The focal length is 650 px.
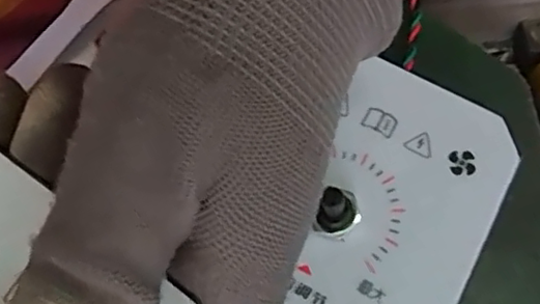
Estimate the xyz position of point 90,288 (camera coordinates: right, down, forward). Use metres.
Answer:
(-0.031, 0.023, 0.117)

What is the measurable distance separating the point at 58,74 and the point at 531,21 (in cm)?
20.1

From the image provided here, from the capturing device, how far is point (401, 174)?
18.7 cm

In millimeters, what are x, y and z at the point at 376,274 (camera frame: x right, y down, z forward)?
(29, 32, 178)

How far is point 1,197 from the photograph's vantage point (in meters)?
0.15

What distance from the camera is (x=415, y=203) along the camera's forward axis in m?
0.18

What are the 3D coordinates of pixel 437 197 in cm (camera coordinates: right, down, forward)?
(4.8, 1.3, 18.5)

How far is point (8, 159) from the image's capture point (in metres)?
0.15

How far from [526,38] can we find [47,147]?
201mm

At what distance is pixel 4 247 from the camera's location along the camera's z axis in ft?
0.48

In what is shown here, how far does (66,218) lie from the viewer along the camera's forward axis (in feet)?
0.39

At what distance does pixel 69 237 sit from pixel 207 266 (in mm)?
27

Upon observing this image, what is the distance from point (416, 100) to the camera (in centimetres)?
19.3

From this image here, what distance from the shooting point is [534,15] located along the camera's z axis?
262mm

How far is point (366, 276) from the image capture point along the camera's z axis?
0.18 m
